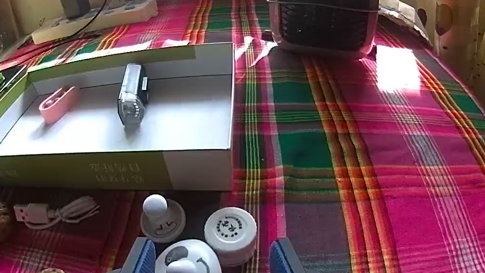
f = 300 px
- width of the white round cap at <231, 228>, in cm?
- 2.6 centimetres.
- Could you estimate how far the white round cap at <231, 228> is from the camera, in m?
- 0.147 metres.
